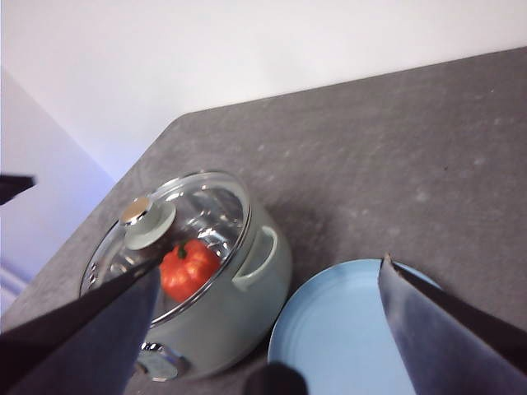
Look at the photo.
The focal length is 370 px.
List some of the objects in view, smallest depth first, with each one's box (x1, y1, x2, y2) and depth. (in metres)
red pepper: [160, 239, 220, 302]; 0.448 m
glass pot lid: [80, 171, 250, 323]; 0.525 m

